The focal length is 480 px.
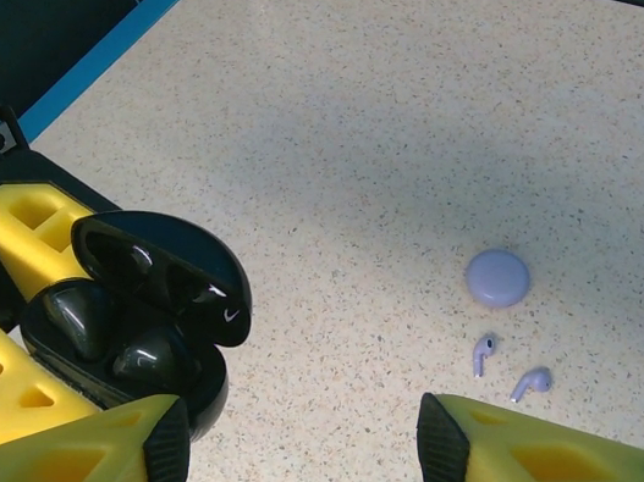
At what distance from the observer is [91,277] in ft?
0.376

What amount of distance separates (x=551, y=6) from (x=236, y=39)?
0.375m

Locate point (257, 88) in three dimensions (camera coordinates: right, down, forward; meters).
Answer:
(-0.078, -0.184, 0.572)

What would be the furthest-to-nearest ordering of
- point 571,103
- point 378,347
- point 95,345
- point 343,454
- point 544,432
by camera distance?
point 571,103
point 378,347
point 343,454
point 95,345
point 544,432

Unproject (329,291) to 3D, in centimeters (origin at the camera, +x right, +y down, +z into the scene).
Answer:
(0.6, 4.5, 43.7)

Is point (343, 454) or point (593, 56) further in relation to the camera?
point (593, 56)

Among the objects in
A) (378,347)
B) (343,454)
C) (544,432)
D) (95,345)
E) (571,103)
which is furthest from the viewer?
(571,103)

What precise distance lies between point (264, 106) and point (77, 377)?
0.496 meters

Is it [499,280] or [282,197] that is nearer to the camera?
[499,280]

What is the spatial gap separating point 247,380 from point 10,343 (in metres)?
0.328

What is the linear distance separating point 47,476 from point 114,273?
51 millimetres

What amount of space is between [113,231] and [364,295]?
1.113 ft

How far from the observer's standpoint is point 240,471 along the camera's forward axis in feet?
1.246

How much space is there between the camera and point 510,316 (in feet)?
1.300

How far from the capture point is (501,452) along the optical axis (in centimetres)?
6.8

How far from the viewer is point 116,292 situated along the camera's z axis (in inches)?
4.26

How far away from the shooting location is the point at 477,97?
0.501 meters

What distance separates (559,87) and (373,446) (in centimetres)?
38.8

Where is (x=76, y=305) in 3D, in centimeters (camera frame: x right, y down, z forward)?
(-5.2, 1.4, 9.8)

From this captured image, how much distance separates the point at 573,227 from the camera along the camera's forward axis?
0.420 metres

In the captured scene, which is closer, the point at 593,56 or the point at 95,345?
the point at 95,345

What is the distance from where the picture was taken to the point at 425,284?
422mm

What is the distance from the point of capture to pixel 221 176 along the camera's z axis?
52.2cm
